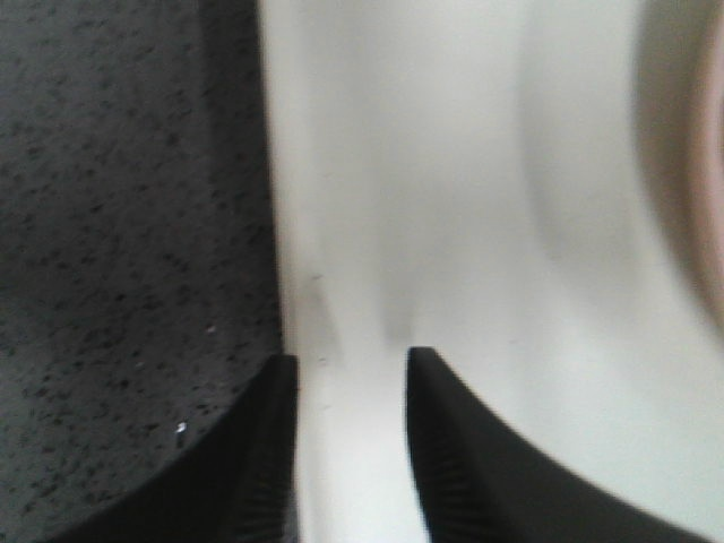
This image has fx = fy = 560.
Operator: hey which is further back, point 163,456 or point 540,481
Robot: point 163,456
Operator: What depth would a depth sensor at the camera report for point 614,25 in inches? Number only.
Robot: 5.7
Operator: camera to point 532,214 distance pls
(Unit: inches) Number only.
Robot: 5.7
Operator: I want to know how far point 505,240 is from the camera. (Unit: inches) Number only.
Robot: 5.7
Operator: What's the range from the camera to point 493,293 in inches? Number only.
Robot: 5.7
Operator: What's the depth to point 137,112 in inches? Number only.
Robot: 5.6
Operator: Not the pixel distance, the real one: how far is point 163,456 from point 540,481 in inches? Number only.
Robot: 4.0
